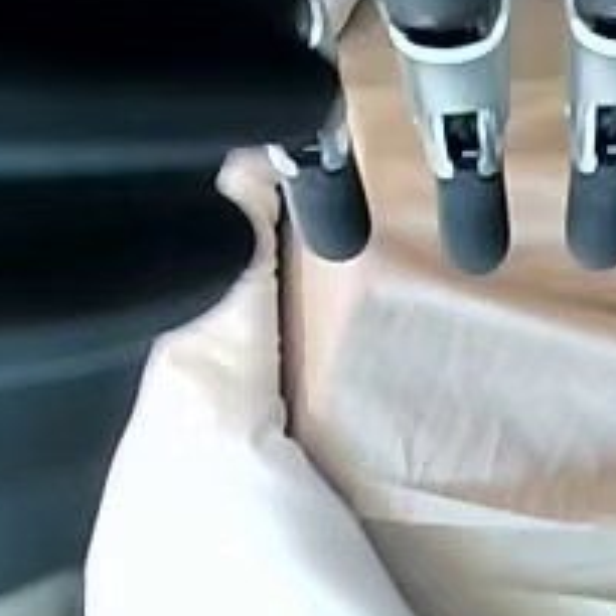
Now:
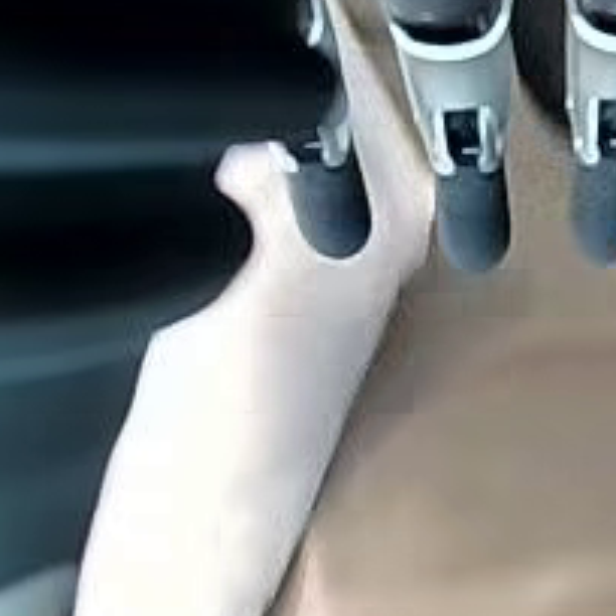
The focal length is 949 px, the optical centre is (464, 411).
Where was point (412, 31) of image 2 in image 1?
on the gripper
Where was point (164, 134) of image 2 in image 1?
on the gripper
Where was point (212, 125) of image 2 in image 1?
on the gripper
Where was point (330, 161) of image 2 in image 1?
on the gripper
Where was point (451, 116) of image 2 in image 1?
on the gripper
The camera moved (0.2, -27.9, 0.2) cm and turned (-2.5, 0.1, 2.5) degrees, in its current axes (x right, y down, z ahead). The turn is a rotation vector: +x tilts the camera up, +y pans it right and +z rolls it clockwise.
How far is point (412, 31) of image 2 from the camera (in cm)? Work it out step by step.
Match in image 1: it moves with the camera, so can't triangulate
Depth ≈ 12.8 cm
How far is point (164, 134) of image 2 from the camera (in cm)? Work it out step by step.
Match in image 1: it moves with the camera, so can't triangulate
Depth ≈ 6.8 cm
